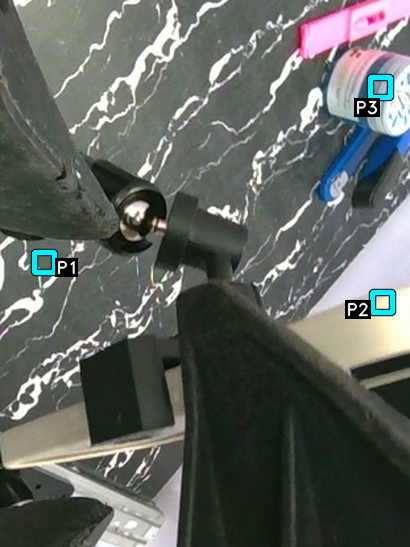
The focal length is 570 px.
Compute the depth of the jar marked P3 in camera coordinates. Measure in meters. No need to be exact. 0.54 meters
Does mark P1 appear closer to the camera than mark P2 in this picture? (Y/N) N
